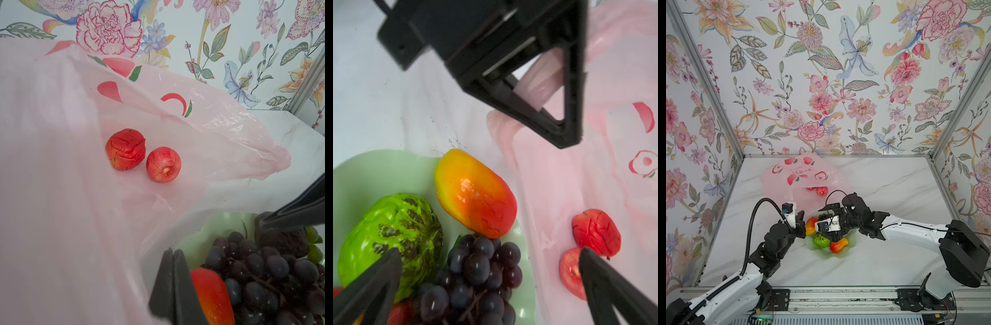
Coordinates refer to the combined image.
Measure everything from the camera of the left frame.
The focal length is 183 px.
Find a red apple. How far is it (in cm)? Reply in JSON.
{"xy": [164, 164], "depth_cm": 30.2}
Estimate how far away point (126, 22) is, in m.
0.45
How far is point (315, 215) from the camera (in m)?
0.10
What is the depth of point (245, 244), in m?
0.19
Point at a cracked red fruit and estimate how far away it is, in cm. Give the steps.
Pixel: (126, 149)
Opposite edges: (108, 156), (145, 141)
Size in pixels = sqrt((145 - 108)**2 + (156 - 141)**2) = 40 px
Physical size ~ 6.7 cm
Distance from the camera = focal length * physical size / size in pixels = 183 * 6.7 / 40 = 30.7 cm
